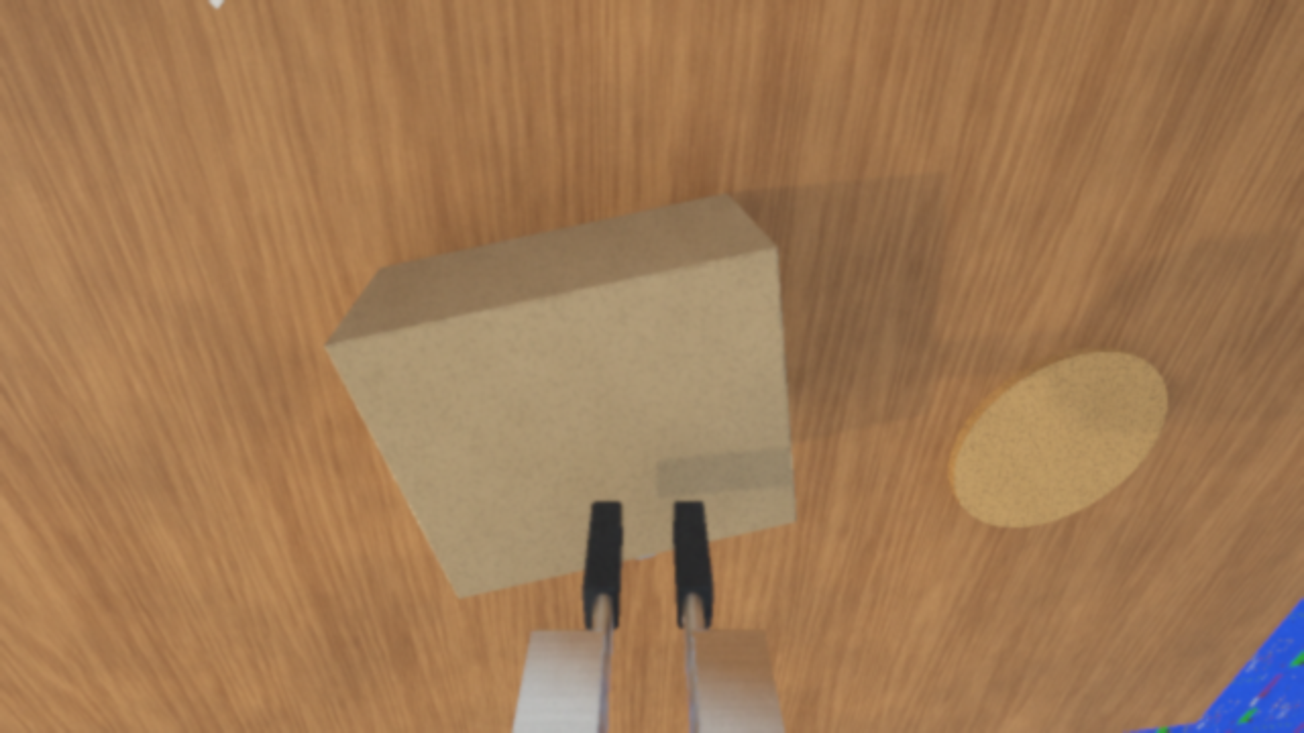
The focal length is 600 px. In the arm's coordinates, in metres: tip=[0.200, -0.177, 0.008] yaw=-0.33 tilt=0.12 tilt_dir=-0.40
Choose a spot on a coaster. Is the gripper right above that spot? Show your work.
Coaster: at (1058, 436)
Spot straight below the gripper: (641, 481)
Offset right in the picture ≈ 0.170 m
Offset up in the picture ≈ -0.036 m, after correcting for the viewing angle (in raw pixels, the point is above the landing spot)
Picture right, in the arm's axes = (cos(yaw), sin(yaw)) = (cos(-0.33), sin(-0.33)) = (0.946, -0.324)
Picture up, in the arm's axes = (-sin(yaw), cos(yaw)) = (0.324, 0.946)
Move = offset right × picture right + offset up × picture up = 0.170 × (0.946, -0.324) + (-0.036) × (0.324, 0.946) = (0.149, -0.089) m
Goal = tip + move = (0.200, -0.177) + (0.149, -0.089) = (0.349, -0.266) m
Distance to move = √(0.149² + (-0.089)²) = 0.174 m
Lined up (within 0.02 m)? 0.174 ≥ 0.02, so no
